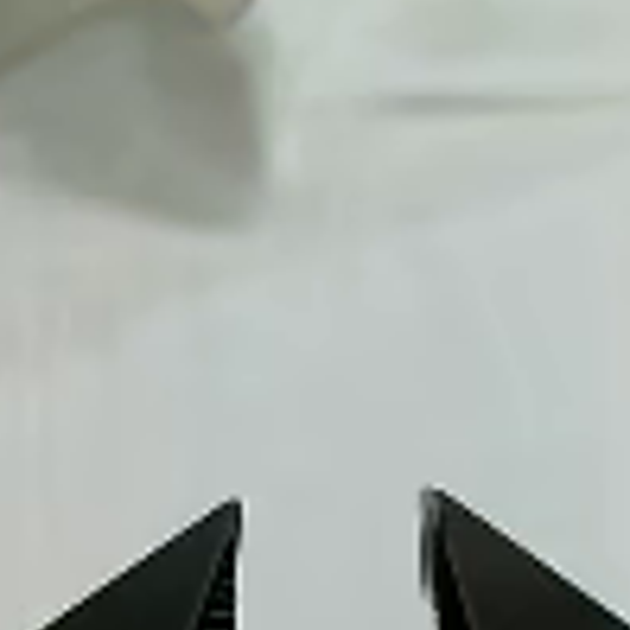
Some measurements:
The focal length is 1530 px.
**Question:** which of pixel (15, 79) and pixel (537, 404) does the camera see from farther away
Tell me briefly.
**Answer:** Pixel (537, 404) is further away.

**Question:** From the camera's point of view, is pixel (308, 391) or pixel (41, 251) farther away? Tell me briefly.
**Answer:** The farther one is pixel (308, 391).

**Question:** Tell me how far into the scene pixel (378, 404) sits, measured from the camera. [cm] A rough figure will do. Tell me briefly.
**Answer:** I'd say 41 cm.

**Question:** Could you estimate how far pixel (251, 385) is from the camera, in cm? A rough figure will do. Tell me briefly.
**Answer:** It's roughly 37 cm from the lens.

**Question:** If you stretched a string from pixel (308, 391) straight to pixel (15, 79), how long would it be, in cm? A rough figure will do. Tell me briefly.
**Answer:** It comes to 12 cm.

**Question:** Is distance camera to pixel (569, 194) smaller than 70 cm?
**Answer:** Yes

